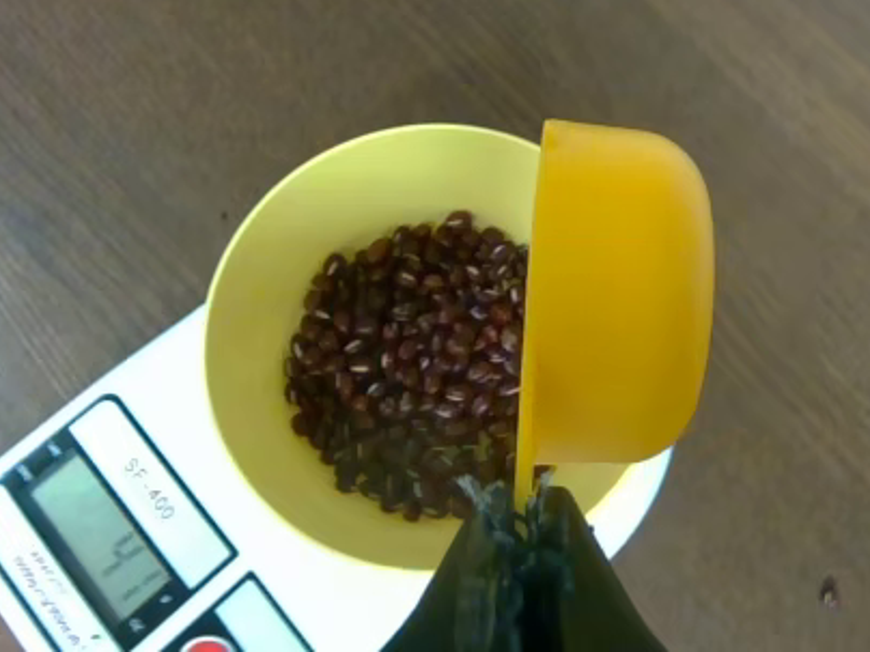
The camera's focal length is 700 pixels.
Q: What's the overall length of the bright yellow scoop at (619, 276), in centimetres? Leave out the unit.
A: 5.1
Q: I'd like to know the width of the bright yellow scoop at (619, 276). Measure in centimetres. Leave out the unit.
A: 2.7
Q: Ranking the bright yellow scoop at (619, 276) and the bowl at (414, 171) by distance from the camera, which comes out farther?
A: bowl
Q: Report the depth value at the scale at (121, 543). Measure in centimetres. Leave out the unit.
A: 21.1
